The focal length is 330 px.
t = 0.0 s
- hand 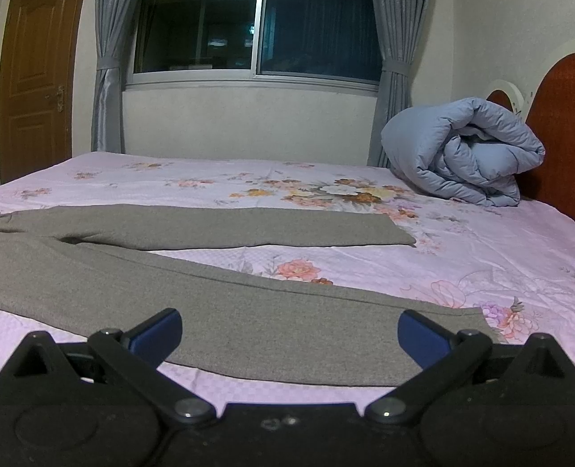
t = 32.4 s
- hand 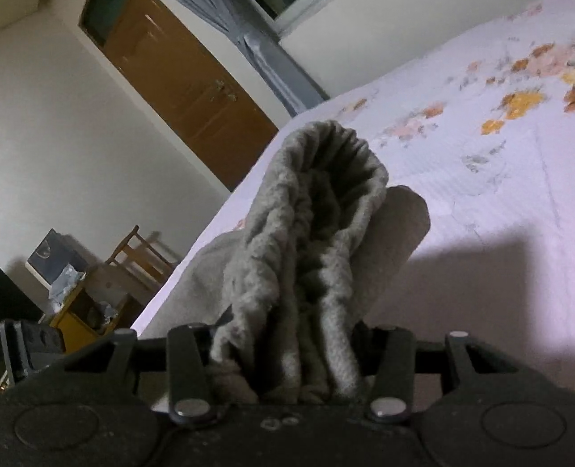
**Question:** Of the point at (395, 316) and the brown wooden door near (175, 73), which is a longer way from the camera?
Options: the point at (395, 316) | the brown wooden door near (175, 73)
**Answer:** the brown wooden door near (175, 73)

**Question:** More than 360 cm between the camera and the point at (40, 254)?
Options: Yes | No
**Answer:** No

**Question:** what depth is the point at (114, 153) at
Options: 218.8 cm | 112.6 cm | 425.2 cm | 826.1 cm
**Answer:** 218.8 cm

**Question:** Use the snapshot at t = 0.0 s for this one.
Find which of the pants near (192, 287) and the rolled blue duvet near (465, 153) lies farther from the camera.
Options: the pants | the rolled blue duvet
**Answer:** the rolled blue duvet

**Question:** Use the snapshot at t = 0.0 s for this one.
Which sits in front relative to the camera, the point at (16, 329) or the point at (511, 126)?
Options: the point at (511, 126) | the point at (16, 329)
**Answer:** the point at (16, 329)

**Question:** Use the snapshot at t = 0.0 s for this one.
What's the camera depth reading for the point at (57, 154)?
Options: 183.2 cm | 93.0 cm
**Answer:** 183.2 cm

